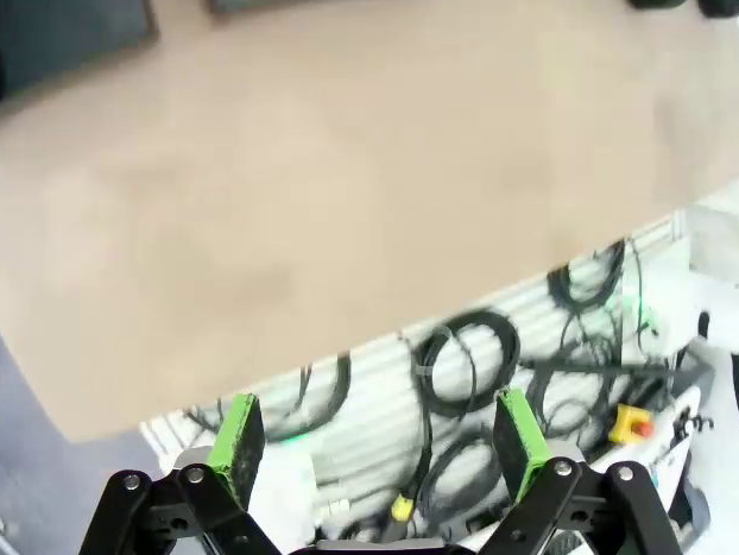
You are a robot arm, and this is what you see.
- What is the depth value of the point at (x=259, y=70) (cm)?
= 32.2
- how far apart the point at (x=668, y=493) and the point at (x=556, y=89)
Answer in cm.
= 125.5
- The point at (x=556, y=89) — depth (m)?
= 0.403
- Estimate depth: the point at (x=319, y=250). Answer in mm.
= 378
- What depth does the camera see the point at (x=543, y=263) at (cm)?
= 45.5
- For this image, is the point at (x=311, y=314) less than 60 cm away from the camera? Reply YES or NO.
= YES
